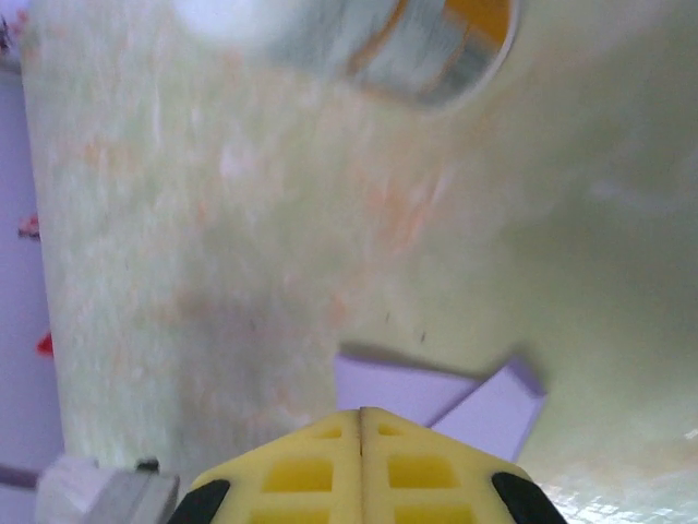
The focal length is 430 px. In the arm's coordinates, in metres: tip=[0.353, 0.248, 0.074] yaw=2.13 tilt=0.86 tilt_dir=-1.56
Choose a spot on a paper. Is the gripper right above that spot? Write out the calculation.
Paper: pixel (436, 393)
Where the gripper would land: (489, 370)
Gap right in the picture ≈ -0.020 m
Gap up in the picture ≈ -0.012 m
Picture right, in the arm's axes = (cos(yaw), sin(yaw)) = (cos(2.13), sin(2.13)) = (-0.531, 0.848)
Picture up, in the arm's axes = (-sin(yaw), cos(yaw)) = (-0.848, -0.531)
Move = gap right × picture right + gap up × picture up = -0.020 × (-0.531, 0.848) + (-0.012) × (-0.848, -0.531) = (0.021, -0.011) m
New position = tip + move = (0.353, 0.248) + (0.021, -0.011) = (0.374, 0.237) m
Length of the move = √(0.021² + (-0.011)²) = 0.024 m
Lined up (within 0.02 m)? 0.024 ≥ 0.02, so no
